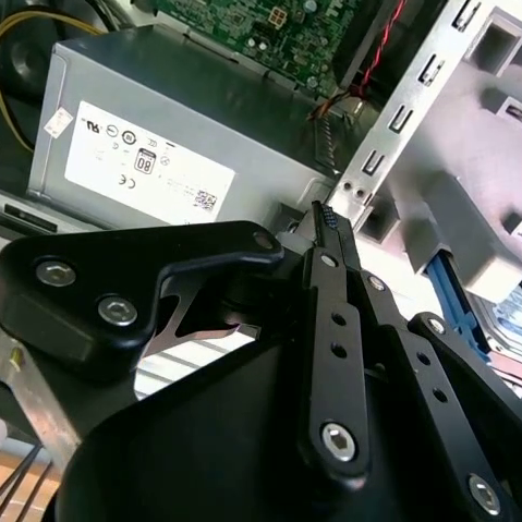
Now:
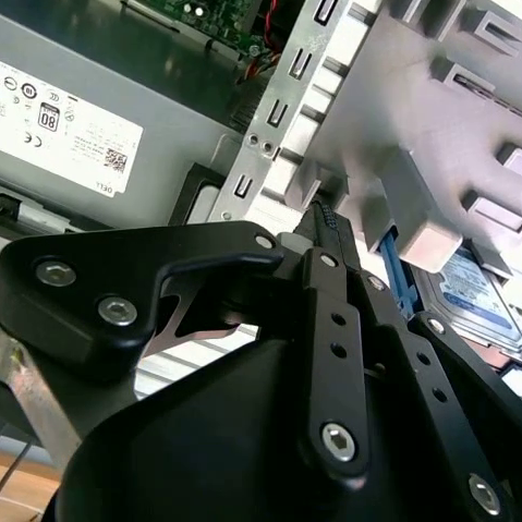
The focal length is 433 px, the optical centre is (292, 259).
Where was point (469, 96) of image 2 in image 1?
[518, 126]
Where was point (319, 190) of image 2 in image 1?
[371, 214]
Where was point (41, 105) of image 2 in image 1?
[139, 150]
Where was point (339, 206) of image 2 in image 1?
[389, 231]
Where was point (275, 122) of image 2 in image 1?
[370, 170]
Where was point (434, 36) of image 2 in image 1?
[491, 71]
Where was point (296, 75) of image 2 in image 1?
[395, 129]
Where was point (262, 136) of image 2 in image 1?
[355, 183]
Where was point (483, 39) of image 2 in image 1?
out of view
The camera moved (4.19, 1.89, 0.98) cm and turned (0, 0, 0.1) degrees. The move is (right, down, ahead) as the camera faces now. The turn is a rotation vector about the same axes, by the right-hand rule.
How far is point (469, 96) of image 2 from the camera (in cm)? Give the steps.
Match in image 1: (518, 126)
Lens distortion: small
With the camera's turn undone = (518, 126) rotated by (0, 0, -0.1) degrees = (518, 126)
Shift in x = 518 - 469 = 49 px
Pixels from centre = 518 - 292 = 226 px
Depth = (focal length * move right - pixels from centre * move ahead) / shift = (433 * 4.19 - 226 * 0.98) / 49 = (1814.27 - 221.48) / 49 = 1592.79 / 49 = 32.5 cm
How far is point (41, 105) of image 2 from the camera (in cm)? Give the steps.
Match in image 1: (139, 150)
Lens distortion: small
With the camera's turn undone = (139, 150) rotated by (0, 0, -0.1) degrees = (139, 150)
Shift in x = 139 - 41 = 98 px
Pixels from centre = 139 - 292 = -153 px
Depth = (focal length * move right - pixels from centre * move ahead) / shift = (433 * 4.19 - (-153) * 0.98) / 98 = (1814.27 - (-149.94)) / 98 = 1964.21 / 98 = 20.0 cm
